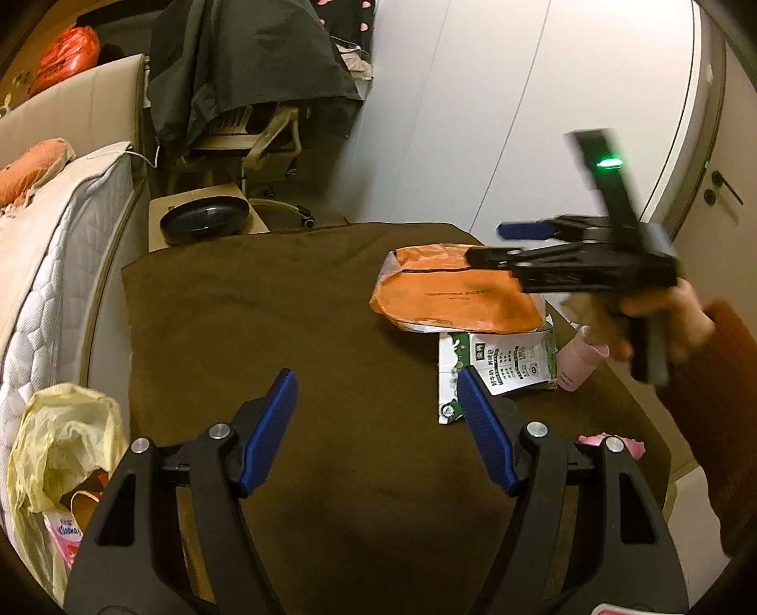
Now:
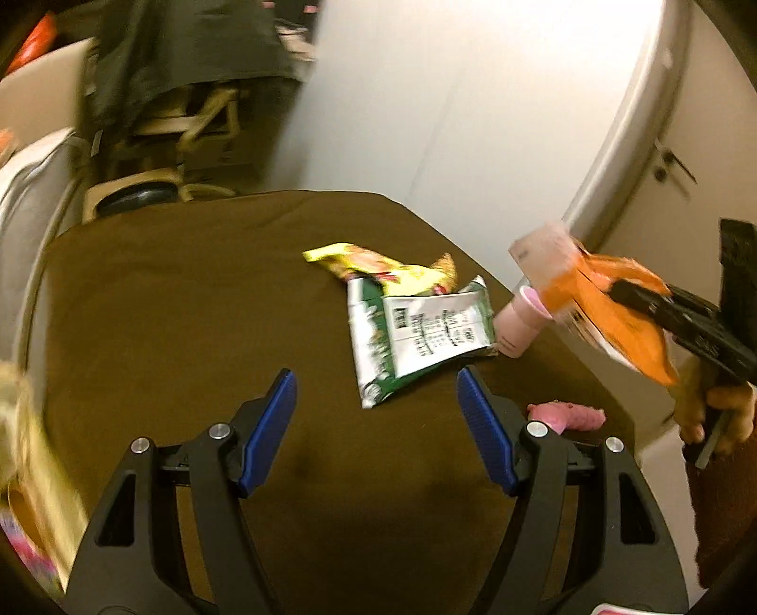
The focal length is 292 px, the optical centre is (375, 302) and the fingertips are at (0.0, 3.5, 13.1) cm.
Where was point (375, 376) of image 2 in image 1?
[452, 399]
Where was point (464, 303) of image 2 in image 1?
[534, 340]
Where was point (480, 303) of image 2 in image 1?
[547, 341]
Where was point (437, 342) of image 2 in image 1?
[507, 374]
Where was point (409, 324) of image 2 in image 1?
[485, 357]
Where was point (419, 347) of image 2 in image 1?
[491, 378]
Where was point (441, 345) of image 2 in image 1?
[510, 377]
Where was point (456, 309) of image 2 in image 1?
[526, 346]
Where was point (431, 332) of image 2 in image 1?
[502, 365]
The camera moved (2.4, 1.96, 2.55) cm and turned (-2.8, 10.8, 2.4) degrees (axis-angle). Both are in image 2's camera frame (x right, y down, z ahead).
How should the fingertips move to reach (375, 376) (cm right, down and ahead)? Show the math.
Match in image 1: (452, 399)
Lens distortion: too large to triangulate
Depth by eye ≈ 18.9 cm
Right of the camera = (x − centre x) × depth / focal length = (375 − 375) × 18.9 / 292 = 0.0 cm
Down from the camera = (y − centre y) × depth / focal length = (376 − 302) × 18.9 / 292 = 4.8 cm
Offset = (right, down, depth) − fingertips = (0.0, 4.8, 18.9) − (0.0, 3.5, 13.1) = (0.0, 1.3, 5.8) cm
Between the fingers? no
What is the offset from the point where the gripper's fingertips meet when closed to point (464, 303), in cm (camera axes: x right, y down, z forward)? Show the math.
Match in image 1: (534, 340)
Lens distortion: too large to triangulate
Depth by eye ≈ 24.0 cm
Right of the camera ≈ 7.5 cm
Down from the camera ≈ 0.1 cm
Offset = (right, down, depth) − fingertips = (7.5, 0.1, 24.0) − (0.0, 3.5, 13.1) = (7.5, -3.4, 10.9) cm
Between the fingers? no
